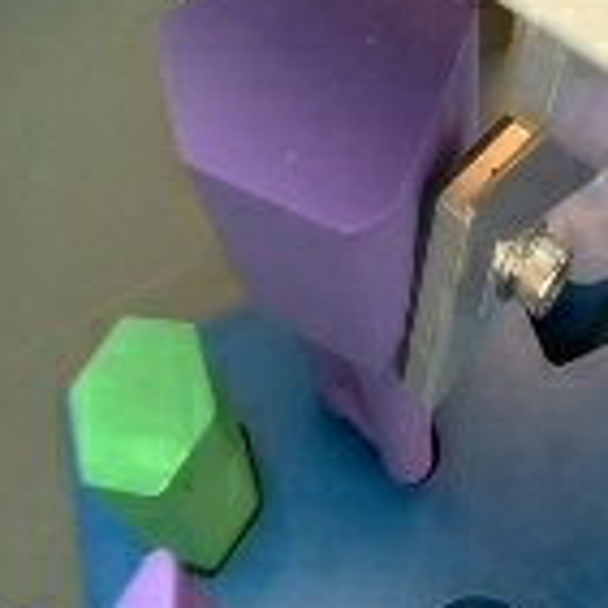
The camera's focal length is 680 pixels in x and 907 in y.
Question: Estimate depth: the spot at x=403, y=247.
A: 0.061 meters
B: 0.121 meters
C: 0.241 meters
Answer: B: 0.121 meters

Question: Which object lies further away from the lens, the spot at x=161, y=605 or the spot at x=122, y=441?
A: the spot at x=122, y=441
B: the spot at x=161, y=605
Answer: A: the spot at x=122, y=441

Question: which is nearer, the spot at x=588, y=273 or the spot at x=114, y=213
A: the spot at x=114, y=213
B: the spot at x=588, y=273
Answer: B: the spot at x=588, y=273

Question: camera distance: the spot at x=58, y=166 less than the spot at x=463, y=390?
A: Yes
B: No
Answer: B: No

